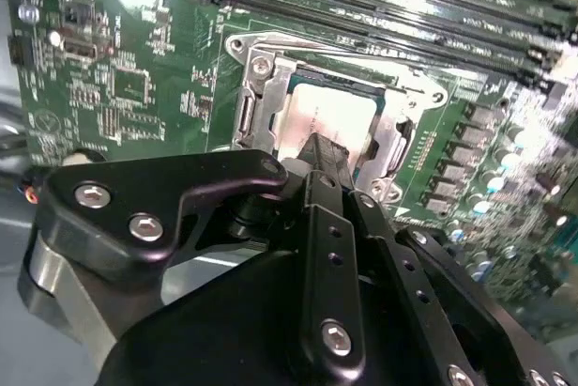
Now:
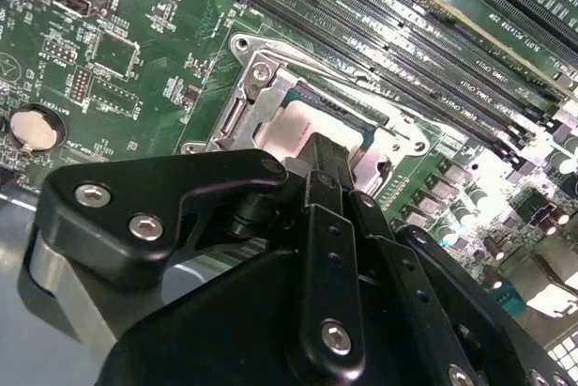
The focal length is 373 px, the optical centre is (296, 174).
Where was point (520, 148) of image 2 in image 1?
[547, 72]
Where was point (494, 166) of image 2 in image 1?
[524, 98]
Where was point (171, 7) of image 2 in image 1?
[165, 29]
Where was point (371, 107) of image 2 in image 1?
[376, 71]
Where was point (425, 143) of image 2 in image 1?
[442, 92]
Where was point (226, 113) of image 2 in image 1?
[240, 113]
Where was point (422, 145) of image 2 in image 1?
[440, 95]
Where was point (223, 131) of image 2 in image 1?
[242, 130]
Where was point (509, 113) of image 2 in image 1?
[525, 37]
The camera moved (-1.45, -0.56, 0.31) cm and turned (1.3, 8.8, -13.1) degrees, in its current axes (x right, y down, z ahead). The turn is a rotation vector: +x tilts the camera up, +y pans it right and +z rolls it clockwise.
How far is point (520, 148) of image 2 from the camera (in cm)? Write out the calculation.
Match in image 1: (547, 72)
Lens distortion: small
With the camera's turn undone = (547, 72) rotated by (-1.3, -8.8, 13.1) degrees = (484, 137)
Disparity in x = 484 - 520 = -36 px
Pixels from centre = 484 - 296 = 188 px
Depth = (focal length × move right - pixels from centre × move ahead) / disparity = (373 × (-1.45) - 188 × 0.31) / (-36) = (-540.85 - 58.28) / (-36) = -599.13 / (-36) = 16.6 cm
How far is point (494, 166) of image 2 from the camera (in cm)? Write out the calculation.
Match in image 1: (524, 98)
Lens distortion: small
With the camera's turn undone = (524, 98) rotated by (-1.3, -8.8, 13.1) degrees = (461, 155)
Disparity in x = 461 - 494 = -33 px
Pixels from centre = 461 - 296 = 165 px
Depth = (focal length × move right - pixels from centre × move ahead) / disparity = (373 × (-1.45) - 165 × 0.31) / (-33) = (-540.85 - 51.15) / (-33) = -592 / (-33) = 17.9 cm
